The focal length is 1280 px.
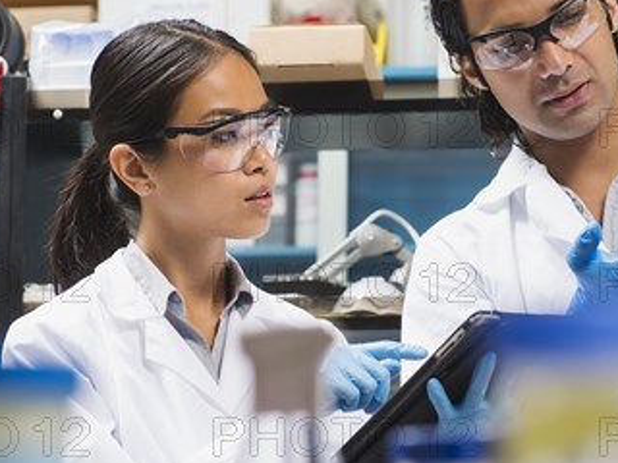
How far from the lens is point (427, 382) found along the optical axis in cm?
84

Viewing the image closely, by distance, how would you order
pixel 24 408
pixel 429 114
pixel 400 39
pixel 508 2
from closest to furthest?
pixel 24 408 < pixel 508 2 < pixel 429 114 < pixel 400 39

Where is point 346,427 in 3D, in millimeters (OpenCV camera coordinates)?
(45, 236, 1538)

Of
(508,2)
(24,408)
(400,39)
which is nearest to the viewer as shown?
(24,408)

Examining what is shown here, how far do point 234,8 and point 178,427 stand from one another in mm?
1554

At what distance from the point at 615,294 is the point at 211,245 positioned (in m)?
0.58

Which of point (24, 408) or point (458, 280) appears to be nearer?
point (24, 408)

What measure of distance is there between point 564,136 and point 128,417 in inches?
26.2

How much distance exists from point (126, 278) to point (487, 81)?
1.78ft

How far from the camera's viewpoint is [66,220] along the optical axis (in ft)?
6.34

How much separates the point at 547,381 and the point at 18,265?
2.26 m

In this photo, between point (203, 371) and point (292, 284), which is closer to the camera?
point (203, 371)

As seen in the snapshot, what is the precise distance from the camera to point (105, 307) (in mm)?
1673

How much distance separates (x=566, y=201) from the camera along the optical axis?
175 cm

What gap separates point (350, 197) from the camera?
358 centimetres

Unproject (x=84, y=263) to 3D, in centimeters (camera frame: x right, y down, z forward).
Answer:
(-33, 5, 194)

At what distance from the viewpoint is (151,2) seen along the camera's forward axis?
9.85 ft

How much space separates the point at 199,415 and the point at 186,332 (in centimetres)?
14

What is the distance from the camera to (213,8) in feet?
9.71

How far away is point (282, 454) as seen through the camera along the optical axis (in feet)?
1.86

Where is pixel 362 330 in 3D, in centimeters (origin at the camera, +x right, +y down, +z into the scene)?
(11, 21, 264)

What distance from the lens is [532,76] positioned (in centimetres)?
160

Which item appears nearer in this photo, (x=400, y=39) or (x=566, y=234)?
(x=566, y=234)
